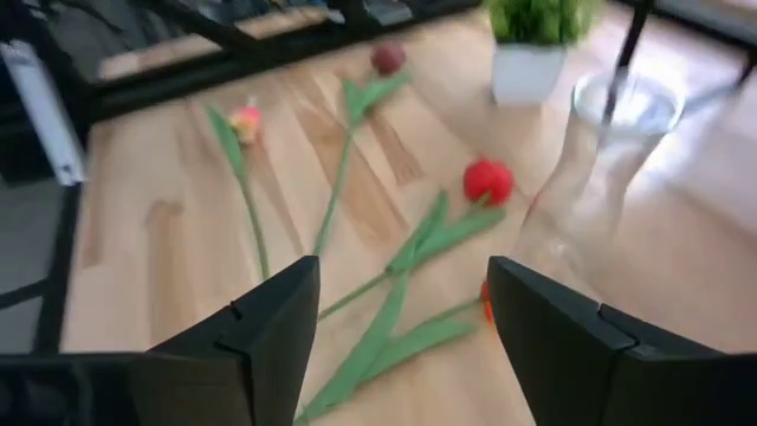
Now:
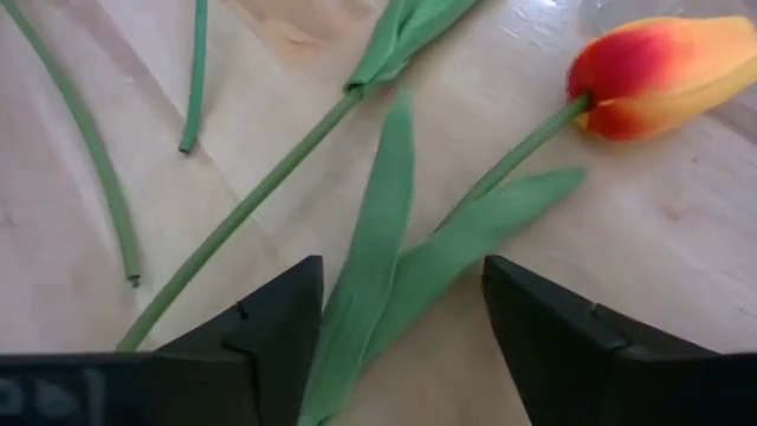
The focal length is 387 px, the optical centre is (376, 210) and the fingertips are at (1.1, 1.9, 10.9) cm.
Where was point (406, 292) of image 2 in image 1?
[383, 357]
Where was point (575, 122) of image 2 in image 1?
[482, 305]
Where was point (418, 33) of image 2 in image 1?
[423, 253]
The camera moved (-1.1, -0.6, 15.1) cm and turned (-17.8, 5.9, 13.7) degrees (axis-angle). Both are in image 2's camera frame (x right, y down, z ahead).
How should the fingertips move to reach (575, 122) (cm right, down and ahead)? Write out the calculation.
In image 1: (482, 305)
Lens distortion: small
With the camera's turn undone = (482, 305) rotated by (17.8, -5.9, -13.7) degrees = (443, 161)
Parallax in x = 443 - 575 = -132 px
Pixels from centre = 443 - 376 = 67 px
Depth = (focal length × move right - pixels from centre × move ahead) / parallax = (387 × (-1.1) - 67 × 15.1) / (-132) = (-425.7 - 1011.7) / (-132) = -1437.4 / (-132) = 10.9 cm
Right of the camera = (x - centre x) × depth / focal length = (575 - 376) × 10.9 / 387 = 5.6 cm
Down from the camera = (y - centre y) × depth / focal length = (122 - 210) × 10.9 / 387 = -2.5 cm
From the fingertips = (right, down, depth) - fingertips = (5.6, -2.5, 10.9) - (1.1, 1.9, 10.9) = (4.5, -4.4, 0.0) cm
Between the fingers? no
